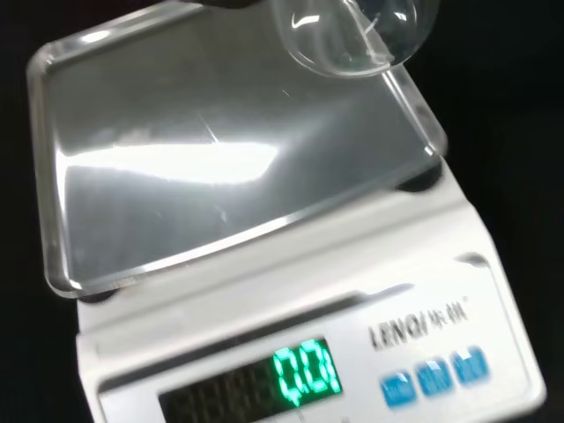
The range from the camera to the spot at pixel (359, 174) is 25 cm.
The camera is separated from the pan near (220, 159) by 26 cm.
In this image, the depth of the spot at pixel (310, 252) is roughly 24 cm.
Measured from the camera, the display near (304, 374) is 23 cm away.
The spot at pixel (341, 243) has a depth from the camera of 24 cm.
